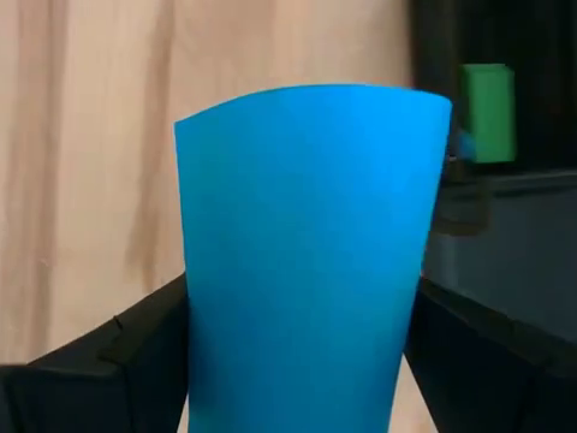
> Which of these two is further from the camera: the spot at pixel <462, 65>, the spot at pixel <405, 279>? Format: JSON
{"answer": "spot at pixel <462, 65>"}
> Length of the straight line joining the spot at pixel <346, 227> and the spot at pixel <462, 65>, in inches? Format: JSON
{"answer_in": 6.3}
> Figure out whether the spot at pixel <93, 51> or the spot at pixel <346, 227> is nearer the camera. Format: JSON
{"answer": "spot at pixel <346, 227>"}
